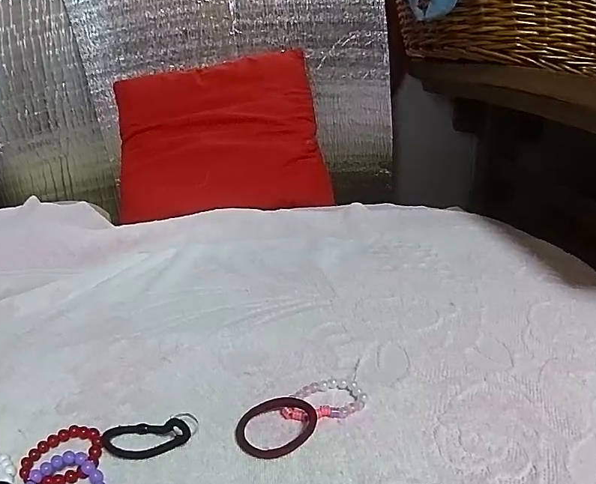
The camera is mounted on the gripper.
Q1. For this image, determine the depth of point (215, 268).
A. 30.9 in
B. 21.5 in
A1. B. 21.5 in

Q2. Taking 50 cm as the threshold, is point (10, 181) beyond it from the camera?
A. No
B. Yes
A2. B. Yes

